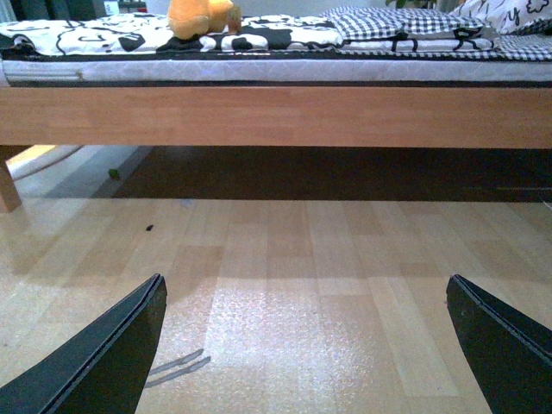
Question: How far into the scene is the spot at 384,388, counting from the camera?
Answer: 63.4 centimeters

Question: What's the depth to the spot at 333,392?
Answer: 63.1 centimeters

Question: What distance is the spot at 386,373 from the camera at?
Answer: 66.1 centimeters

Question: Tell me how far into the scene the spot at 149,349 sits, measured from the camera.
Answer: 9.0 centimeters

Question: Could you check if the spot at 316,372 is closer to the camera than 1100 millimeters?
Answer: Yes

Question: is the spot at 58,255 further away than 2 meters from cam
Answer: No

